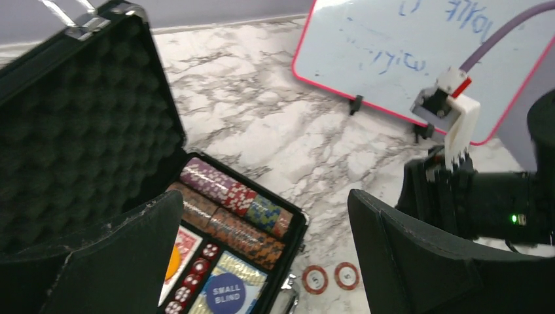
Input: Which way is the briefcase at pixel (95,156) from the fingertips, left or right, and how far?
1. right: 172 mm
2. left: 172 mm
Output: 2
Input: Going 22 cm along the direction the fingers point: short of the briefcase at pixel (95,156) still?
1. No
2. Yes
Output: 1
